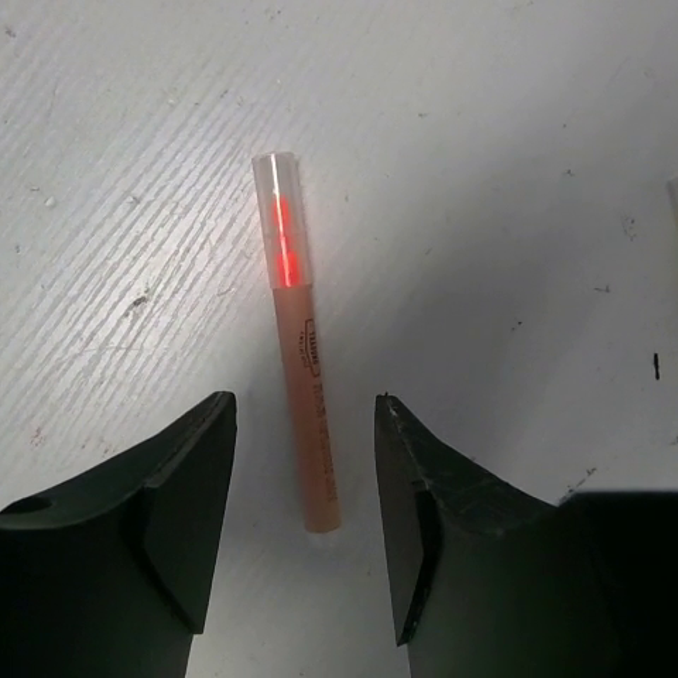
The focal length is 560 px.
Compute the depth of the thin orange pen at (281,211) in camera coordinates. Use centimetres.
Approximately 16.3 cm.
